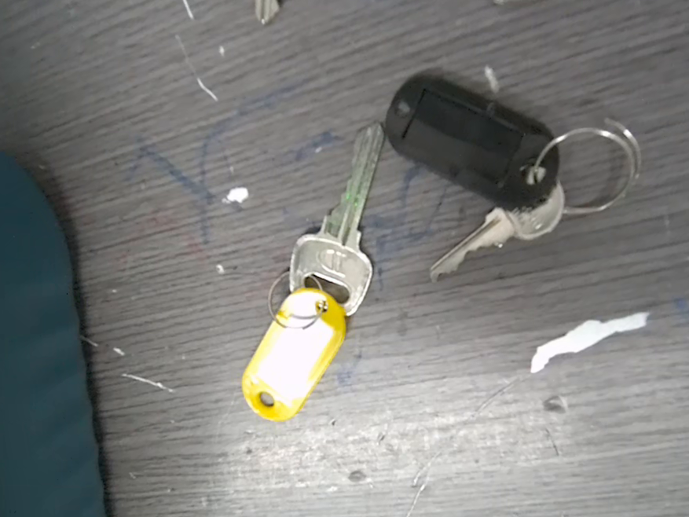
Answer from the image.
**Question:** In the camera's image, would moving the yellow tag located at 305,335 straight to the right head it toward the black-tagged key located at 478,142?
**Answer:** yes

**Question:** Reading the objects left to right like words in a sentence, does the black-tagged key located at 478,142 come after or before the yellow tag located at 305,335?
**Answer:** after

